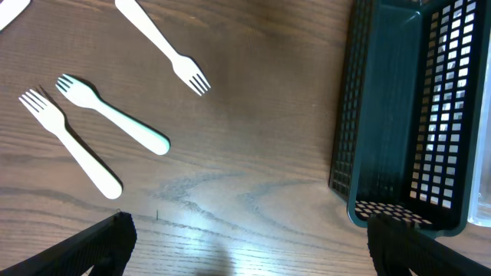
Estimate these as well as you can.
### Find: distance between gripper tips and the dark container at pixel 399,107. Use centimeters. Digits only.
32.8

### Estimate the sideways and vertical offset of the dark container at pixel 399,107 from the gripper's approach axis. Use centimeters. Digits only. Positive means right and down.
20.7, 3.9

